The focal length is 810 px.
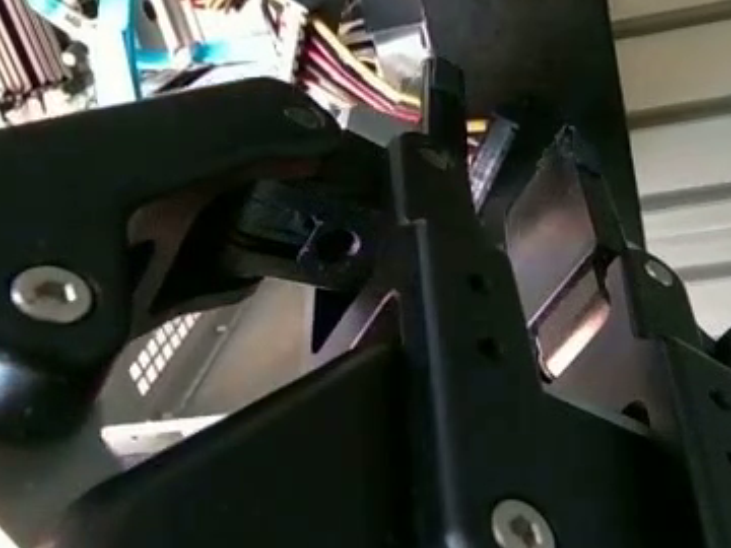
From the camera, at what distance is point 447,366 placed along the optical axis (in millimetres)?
80

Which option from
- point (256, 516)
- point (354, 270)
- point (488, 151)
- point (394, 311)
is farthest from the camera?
point (488, 151)

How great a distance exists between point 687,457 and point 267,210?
0.194 feet

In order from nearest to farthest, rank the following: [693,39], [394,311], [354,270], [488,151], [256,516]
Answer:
[256,516], [394,311], [354,270], [488,151], [693,39]

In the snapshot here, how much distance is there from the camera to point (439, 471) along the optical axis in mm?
70

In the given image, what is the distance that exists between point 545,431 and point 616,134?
9.6 cm

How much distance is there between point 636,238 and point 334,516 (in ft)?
0.384

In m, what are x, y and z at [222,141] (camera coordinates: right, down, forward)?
(-0.018, -0.017, 0.101)

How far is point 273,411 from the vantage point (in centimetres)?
7.6

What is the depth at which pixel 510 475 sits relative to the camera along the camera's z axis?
0.071 metres

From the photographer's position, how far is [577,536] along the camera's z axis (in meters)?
0.069

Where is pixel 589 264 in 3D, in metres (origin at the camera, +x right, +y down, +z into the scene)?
(0.035, -0.001, 0.122)

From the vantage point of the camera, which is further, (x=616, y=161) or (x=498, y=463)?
(x=616, y=161)

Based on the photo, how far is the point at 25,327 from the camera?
7.1cm

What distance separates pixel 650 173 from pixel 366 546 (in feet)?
0.999

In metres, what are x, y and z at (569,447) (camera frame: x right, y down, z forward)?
(0.021, 0.018, 0.084)

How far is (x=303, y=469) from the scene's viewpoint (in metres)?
0.072

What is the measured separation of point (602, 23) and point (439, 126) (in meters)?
0.042

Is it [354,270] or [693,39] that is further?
[693,39]

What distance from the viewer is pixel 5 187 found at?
0.266 ft

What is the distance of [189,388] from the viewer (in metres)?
0.290

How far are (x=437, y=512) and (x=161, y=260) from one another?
0.046 meters

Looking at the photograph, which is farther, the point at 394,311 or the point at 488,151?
the point at 488,151
